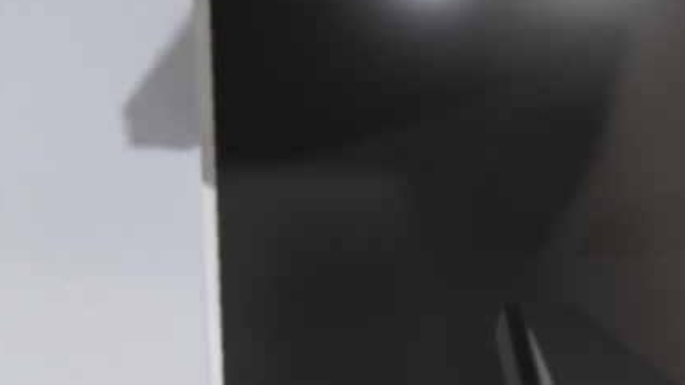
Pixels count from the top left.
The depth of the point at (297, 304) is 10.9 centimetres.
Looking through the camera, the point at (521, 153) is about 9.2 centimetres away.
By my estimate, the phone at pixel (487, 174) is 9.4 centimetres from the camera.
A string stretched from the phone at pixel (487, 174) to the point at (271, 186) would measure 2.7 centimetres.
The estimated distance from the point at (521, 153) to the point at (304, 268) is 3.3 centimetres.
The point at (28, 143) has a depth from the camera of 10.3 centimetres.
